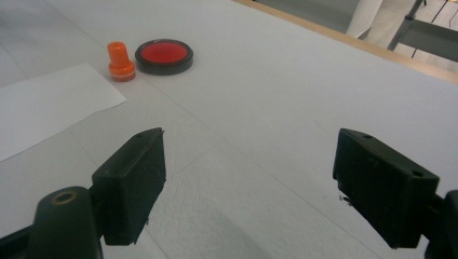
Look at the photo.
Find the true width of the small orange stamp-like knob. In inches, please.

0.8 inches

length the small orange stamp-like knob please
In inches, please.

1.6 inches

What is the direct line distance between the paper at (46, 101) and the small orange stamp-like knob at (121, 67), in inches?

3.0 inches

